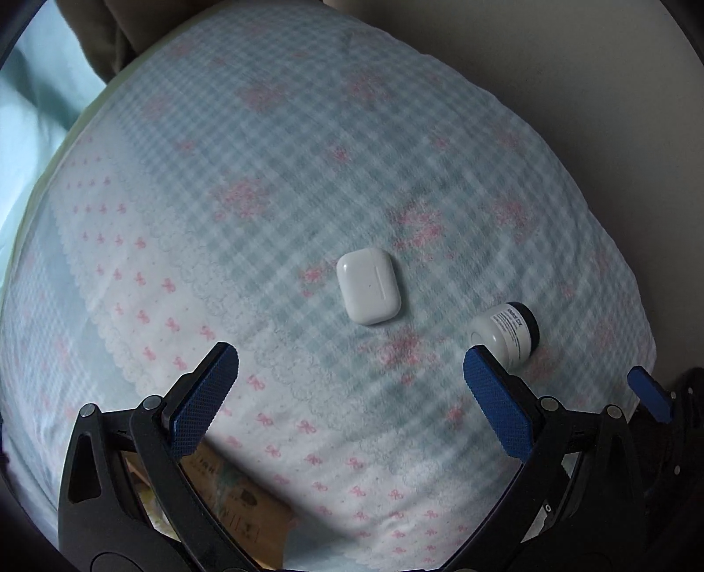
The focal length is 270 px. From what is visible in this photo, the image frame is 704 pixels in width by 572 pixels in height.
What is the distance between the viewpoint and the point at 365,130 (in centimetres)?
23.1

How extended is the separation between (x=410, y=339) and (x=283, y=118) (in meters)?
0.239

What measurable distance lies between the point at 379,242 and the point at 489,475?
0.270 m

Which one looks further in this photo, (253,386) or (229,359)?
(253,386)

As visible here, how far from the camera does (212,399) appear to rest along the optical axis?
3.21 inches

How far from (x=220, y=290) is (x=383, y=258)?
0.466 ft

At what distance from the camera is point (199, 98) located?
9.14 inches

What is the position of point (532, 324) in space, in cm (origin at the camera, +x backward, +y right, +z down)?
(-17.7, 14.1, 4.2)

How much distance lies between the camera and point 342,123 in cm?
23.1

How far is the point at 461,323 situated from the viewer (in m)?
0.220

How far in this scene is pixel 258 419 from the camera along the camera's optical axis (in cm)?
20.8

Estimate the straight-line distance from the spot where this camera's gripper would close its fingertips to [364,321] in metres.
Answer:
0.078

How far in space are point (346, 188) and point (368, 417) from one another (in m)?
0.201

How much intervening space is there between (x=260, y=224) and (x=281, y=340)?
0.332ft

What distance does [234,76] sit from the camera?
0.235 metres

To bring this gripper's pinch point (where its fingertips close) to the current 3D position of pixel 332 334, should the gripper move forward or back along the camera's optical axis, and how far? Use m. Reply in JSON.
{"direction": "forward", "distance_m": 0.088}

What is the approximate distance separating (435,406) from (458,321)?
0.080 metres

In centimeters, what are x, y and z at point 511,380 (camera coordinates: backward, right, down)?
(-7.4, 5.3, 3.7)

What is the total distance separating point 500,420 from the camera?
2.69 inches

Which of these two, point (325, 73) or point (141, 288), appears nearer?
point (141, 288)

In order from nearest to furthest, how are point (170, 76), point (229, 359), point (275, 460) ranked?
point (229, 359) → point (275, 460) → point (170, 76)

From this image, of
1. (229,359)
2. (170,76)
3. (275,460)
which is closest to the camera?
(229,359)

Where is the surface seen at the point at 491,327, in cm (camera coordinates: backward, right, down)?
(-18.2, 10.4, 4.3)

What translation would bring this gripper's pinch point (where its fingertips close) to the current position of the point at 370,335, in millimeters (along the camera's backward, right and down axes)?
(-88, 15, 19)

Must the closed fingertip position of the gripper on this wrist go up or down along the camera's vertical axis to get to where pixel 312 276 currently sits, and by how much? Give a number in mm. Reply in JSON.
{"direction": "up", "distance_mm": 30}

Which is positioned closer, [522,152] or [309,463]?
[309,463]

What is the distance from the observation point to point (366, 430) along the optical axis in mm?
211
